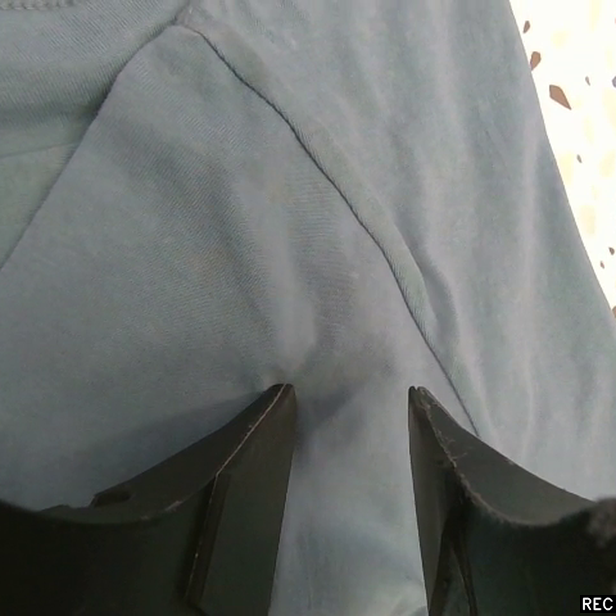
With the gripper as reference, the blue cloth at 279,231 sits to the left.
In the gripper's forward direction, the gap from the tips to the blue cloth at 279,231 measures 1.3 in.
